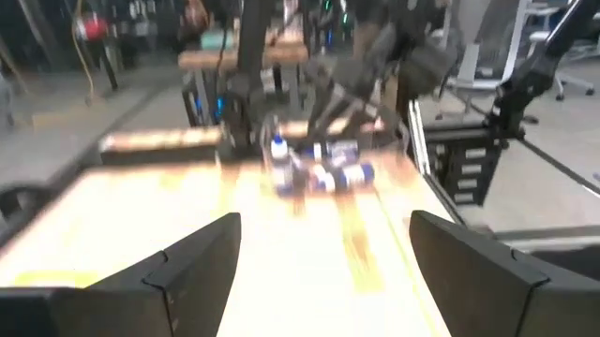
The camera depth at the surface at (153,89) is 431.7 cm.
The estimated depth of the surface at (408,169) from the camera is 61.9 cm.
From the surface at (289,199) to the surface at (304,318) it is 23.9 cm.
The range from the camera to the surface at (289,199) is 56.0 cm.
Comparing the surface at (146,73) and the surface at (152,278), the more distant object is the surface at (146,73).
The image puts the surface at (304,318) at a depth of 35.7 cm.
